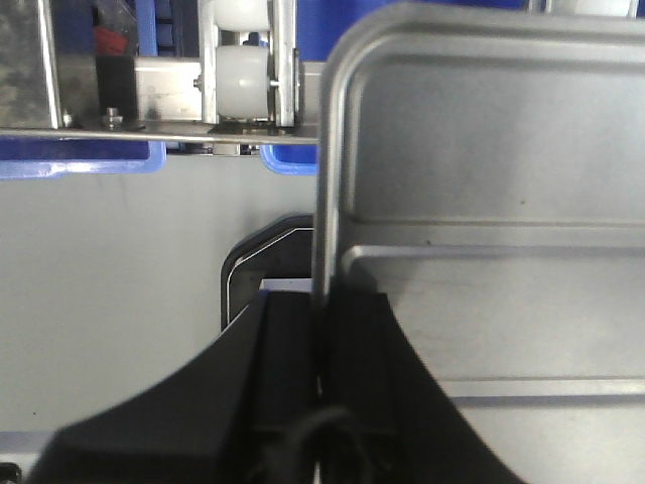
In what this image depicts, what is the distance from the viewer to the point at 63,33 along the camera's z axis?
213 mm

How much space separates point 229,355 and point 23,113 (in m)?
0.18

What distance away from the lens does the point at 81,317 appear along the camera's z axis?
1.00 meters

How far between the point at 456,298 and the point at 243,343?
2.73 inches

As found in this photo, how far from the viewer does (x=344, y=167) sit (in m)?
0.12

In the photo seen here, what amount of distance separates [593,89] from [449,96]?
1.33 inches

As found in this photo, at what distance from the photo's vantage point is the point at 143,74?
0.797 ft

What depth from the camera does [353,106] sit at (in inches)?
4.35

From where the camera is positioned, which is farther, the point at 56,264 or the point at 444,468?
the point at 56,264

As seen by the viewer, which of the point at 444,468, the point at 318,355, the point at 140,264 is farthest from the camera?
the point at 140,264

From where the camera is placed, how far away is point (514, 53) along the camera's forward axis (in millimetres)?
109

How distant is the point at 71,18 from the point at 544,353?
226mm

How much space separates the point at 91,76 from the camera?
234 millimetres

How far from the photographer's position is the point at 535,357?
149 millimetres

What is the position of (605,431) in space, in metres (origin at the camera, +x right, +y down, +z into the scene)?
(0.093, 0.066, 0.159)

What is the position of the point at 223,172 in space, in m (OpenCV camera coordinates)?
(-0.167, -0.092, 0.936)

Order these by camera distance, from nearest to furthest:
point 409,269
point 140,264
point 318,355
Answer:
point 318,355, point 409,269, point 140,264

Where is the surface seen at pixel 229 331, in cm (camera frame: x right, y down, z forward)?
(-1.6, 2.2, 9.9)

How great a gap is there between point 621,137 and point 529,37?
3.8 centimetres

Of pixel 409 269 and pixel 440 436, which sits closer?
pixel 440 436

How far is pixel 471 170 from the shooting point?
0.402 ft

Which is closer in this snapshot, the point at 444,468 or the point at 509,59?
the point at 444,468

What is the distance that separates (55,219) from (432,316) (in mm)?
961
